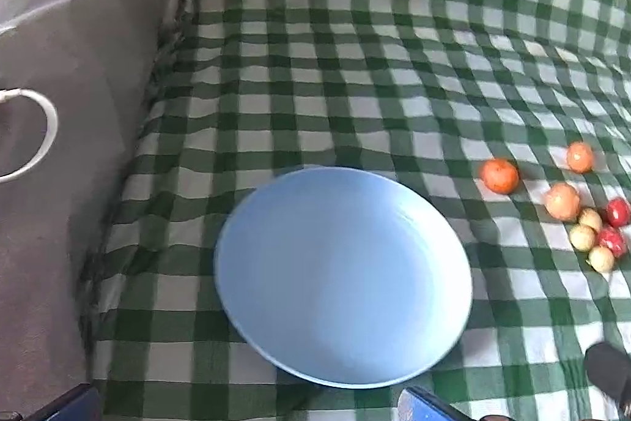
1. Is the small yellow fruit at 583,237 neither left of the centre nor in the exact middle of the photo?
yes
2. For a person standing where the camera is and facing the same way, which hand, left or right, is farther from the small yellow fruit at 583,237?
left
